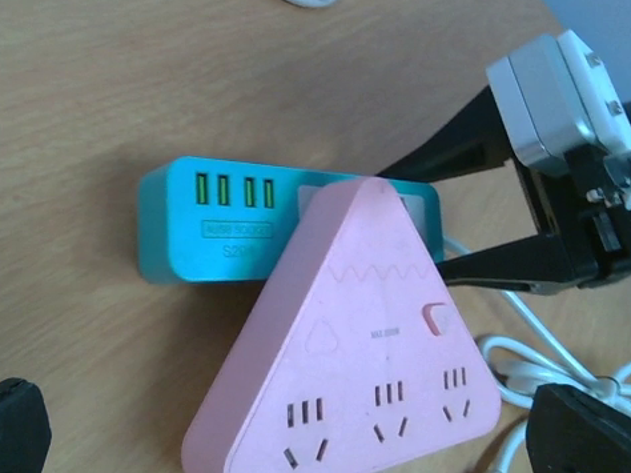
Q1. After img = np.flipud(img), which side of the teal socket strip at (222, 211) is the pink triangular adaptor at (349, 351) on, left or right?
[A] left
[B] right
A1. B

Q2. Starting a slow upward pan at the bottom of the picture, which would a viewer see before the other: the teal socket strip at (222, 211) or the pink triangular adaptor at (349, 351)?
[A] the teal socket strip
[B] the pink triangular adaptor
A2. B

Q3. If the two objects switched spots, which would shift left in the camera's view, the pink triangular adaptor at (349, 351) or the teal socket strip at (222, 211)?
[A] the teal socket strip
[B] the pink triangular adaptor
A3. B

